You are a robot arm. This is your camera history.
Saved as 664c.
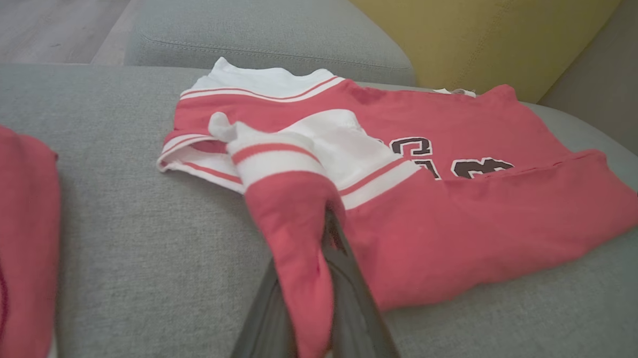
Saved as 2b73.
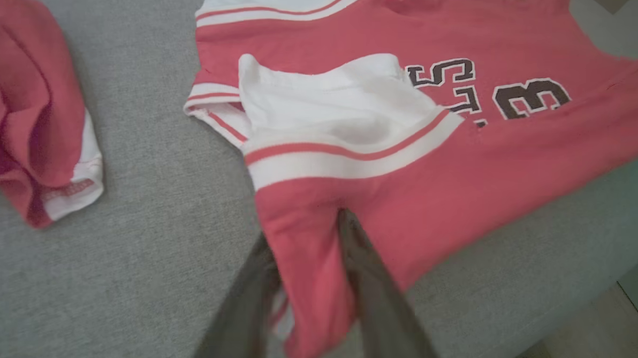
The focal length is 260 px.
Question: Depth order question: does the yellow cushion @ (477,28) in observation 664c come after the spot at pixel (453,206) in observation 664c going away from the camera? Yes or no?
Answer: Yes

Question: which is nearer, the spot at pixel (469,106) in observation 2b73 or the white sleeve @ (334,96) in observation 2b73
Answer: white sleeve @ (334,96) in observation 2b73

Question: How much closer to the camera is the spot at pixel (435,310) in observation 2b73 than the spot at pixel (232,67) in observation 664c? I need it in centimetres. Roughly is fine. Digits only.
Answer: 15

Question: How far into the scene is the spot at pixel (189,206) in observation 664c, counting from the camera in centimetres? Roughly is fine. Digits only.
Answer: 14

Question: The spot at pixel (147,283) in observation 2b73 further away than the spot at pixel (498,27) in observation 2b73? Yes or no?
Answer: No

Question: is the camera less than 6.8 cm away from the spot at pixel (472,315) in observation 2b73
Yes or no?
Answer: No

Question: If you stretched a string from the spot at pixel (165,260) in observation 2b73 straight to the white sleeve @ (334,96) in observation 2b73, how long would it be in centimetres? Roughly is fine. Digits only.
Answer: 13

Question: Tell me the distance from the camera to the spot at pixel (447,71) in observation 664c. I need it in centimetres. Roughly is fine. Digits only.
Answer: 56

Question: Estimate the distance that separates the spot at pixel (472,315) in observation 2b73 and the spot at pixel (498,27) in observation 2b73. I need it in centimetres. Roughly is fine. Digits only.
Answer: 26

